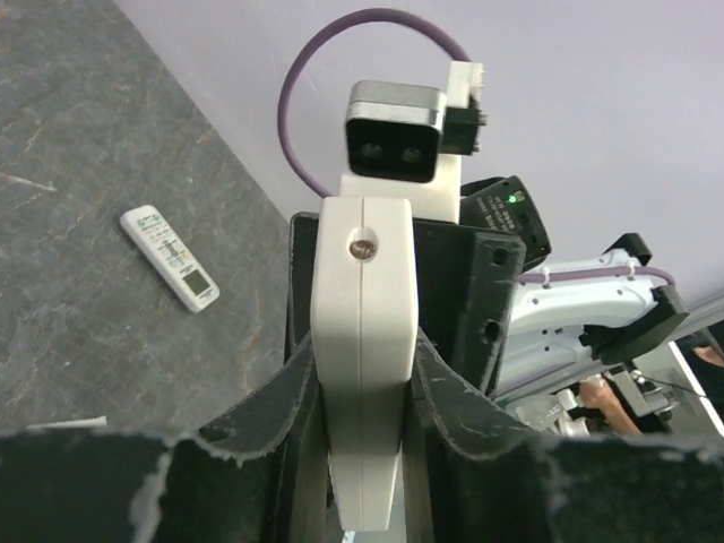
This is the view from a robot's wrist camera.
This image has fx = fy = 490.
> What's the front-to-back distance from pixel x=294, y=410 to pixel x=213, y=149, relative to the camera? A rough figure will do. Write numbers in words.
six hundred eighty millimetres
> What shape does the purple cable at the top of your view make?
It bends round in a curved loop.
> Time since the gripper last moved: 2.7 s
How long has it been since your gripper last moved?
2.7 seconds
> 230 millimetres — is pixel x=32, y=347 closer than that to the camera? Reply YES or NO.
NO
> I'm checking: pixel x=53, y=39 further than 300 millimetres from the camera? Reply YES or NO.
YES
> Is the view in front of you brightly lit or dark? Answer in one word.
Bright
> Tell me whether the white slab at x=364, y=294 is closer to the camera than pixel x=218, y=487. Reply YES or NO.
NO
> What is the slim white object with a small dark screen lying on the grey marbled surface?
It is a remote control.
